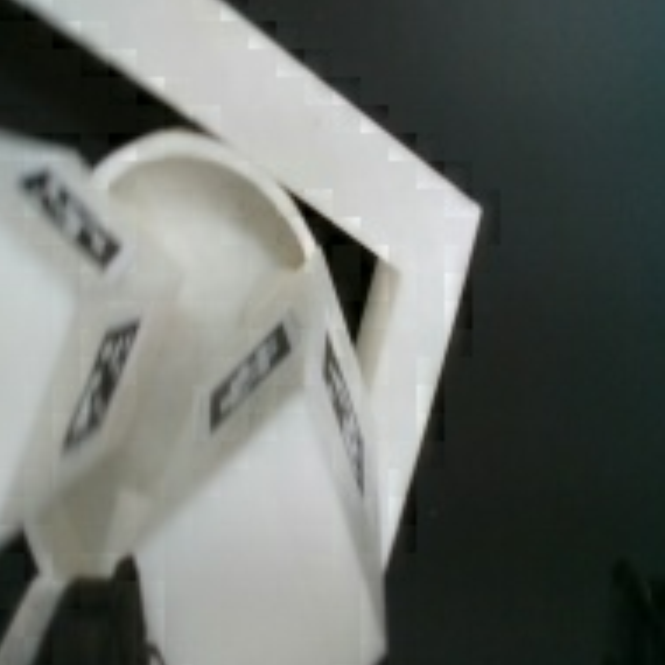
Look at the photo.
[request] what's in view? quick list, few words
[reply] white tagged pieces, white curved part, white angular frame, dark surface
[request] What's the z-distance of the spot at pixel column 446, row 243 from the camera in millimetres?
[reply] 171 mm.
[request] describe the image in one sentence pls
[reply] A blurry close-up of white parts with black-and-white marker tags, next to a white angular frame on a dark surface.
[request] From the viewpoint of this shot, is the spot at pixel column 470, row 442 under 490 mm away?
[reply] Yes.
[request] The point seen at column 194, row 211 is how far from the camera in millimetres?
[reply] 180 mm.
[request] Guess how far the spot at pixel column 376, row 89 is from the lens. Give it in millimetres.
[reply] 191 mm.
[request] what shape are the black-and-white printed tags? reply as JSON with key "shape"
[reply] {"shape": "rectangle"}
